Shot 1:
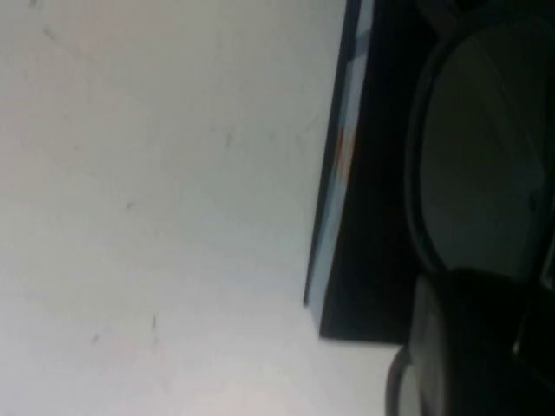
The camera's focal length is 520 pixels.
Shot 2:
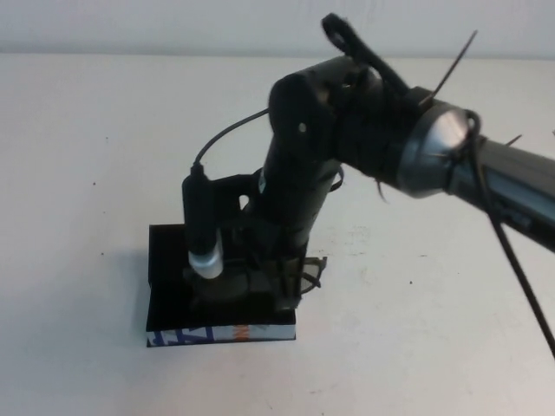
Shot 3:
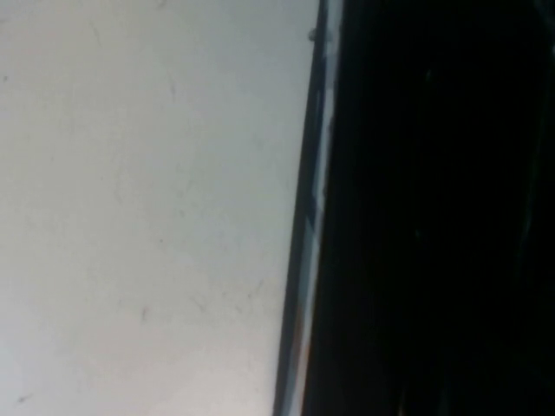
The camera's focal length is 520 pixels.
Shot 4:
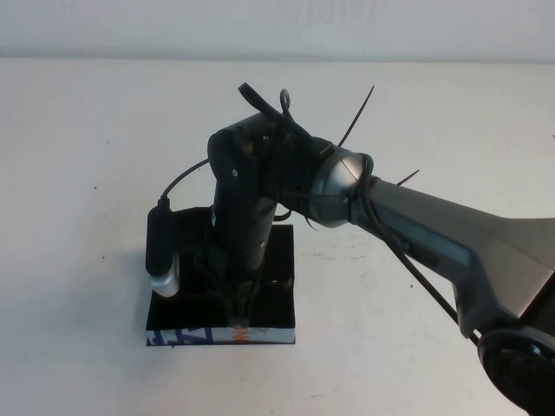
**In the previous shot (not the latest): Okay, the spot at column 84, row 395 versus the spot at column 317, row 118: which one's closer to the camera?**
spot at column 317, row 118

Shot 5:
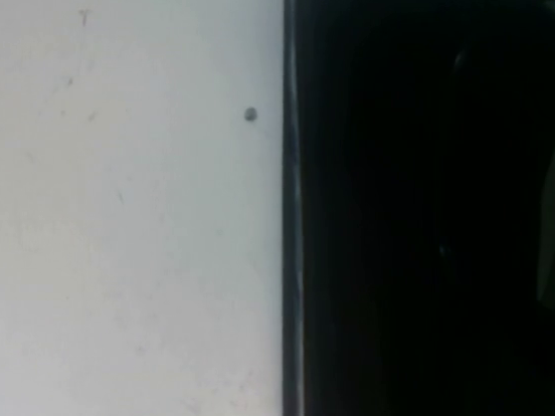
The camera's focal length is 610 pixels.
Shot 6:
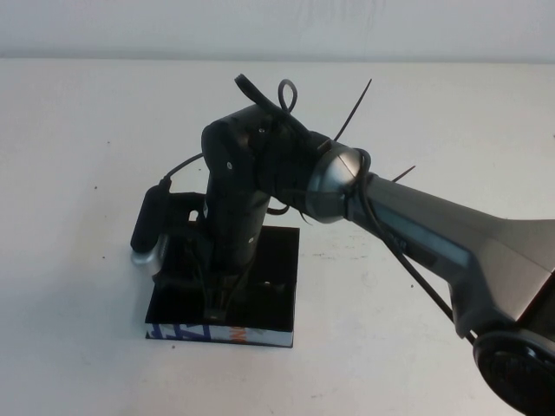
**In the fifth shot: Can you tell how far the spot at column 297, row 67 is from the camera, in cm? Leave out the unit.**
14.6

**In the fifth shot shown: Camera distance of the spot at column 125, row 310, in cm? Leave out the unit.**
16.2

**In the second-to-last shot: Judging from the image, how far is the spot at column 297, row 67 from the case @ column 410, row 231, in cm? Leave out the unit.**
4.7

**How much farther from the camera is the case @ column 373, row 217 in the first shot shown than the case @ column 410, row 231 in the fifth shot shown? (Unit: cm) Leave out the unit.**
4.4

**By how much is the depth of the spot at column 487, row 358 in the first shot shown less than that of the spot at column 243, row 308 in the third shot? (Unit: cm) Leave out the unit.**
8.1

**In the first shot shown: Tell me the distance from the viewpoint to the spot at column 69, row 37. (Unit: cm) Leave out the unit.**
20.2

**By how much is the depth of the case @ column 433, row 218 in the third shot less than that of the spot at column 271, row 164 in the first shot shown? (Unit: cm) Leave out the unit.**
7.9

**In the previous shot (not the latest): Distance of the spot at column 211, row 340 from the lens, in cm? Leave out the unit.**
16.3

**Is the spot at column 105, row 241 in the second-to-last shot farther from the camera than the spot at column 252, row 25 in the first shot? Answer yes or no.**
No

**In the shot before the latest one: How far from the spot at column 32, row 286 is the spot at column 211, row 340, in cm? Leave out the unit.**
4.9

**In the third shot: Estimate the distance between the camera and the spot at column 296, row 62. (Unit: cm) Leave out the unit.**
14.3

